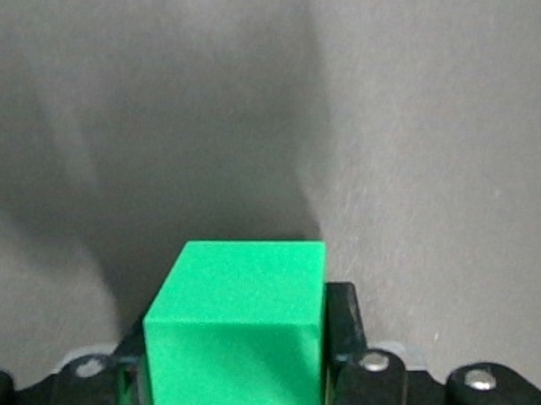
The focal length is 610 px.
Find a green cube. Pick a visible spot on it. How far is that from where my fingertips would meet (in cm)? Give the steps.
Where the fingertips would meet: pixel (256, 343), depth ≈ 16.4 cm
Green cube: pixel (235, 318), depth ≈ 12.3 cm
Forward = object depth - fingertip depth = 12.3 - 16.4 = -4.1 cm
Right of the fingertips ≈ -0.2 cm
Down from the fingertips ≈ -2.1 cm
Total distance = √(forward² + right² + down²) = √((-4.1)² + (-0.2)² + (-2.1)²) = 4.6 cm
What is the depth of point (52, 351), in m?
0.164
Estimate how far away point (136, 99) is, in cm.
15.1
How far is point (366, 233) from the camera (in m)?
0.171
